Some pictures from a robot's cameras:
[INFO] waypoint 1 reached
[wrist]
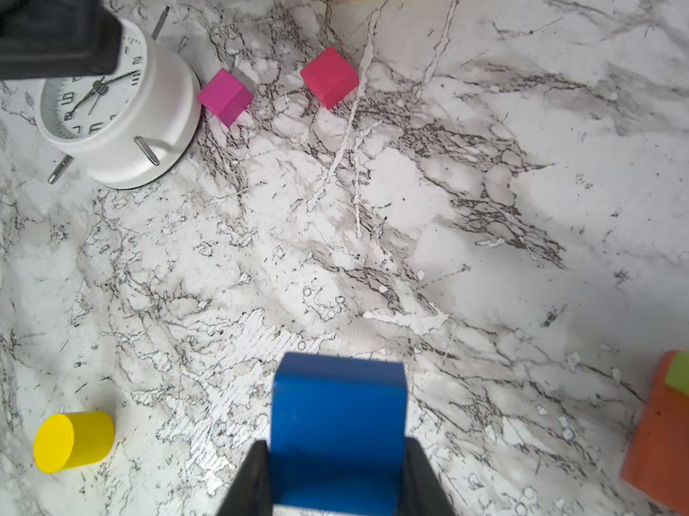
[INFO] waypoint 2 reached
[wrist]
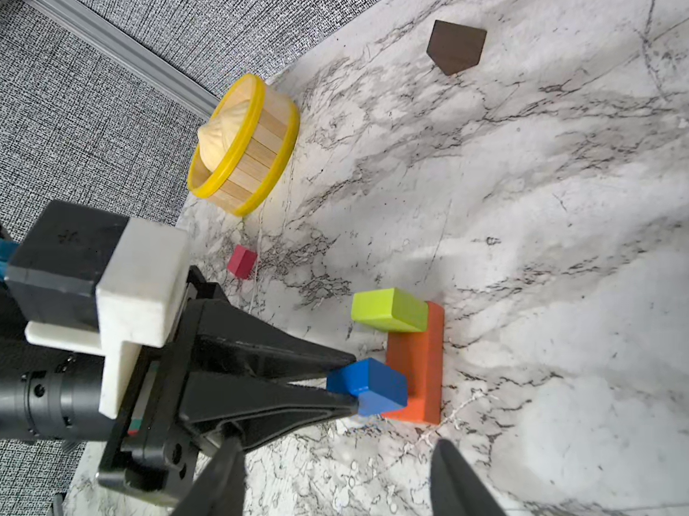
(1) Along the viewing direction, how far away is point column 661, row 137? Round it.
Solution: roughly 18 centimeters
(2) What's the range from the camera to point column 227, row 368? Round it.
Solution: roughly 21 centimeters
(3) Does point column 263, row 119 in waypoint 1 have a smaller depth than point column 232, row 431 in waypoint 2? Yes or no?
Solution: no
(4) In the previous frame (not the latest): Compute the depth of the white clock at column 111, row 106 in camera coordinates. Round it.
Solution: roughly 27 centimeters
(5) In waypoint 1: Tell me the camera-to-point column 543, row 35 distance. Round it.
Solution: roughly 25 centimeters
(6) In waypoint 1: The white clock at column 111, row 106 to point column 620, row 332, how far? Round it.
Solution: roughly 34 centimeters
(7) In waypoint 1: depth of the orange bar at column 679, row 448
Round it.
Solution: roughly 17 centimeters
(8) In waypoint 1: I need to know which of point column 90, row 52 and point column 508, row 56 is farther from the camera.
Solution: point column 508, row 56
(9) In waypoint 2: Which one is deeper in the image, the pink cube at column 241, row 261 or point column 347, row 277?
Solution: the pink cube at column 241, row 261
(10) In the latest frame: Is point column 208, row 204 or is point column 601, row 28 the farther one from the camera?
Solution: point column 208, row 204
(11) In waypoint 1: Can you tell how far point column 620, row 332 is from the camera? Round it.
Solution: roughly 20 centimeters
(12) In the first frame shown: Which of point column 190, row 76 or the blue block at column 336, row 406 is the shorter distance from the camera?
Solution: the blue block at column 336, row 406
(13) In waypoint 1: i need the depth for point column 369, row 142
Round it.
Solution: roughly 26 centimeters
